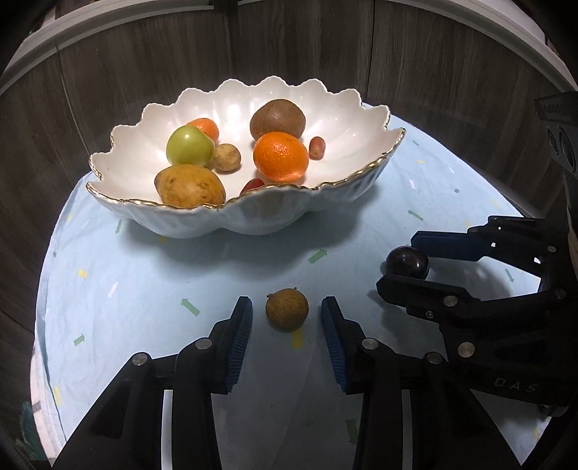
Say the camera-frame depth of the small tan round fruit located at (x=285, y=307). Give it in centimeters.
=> About 10.9 cm.
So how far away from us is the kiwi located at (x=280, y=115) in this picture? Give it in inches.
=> About 7.5 in.
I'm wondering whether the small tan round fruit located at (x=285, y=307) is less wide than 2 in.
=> Yep.
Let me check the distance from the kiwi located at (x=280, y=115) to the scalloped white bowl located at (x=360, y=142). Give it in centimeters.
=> About 8.3 cm.
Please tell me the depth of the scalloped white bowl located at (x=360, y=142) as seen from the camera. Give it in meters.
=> About 0.191 m.
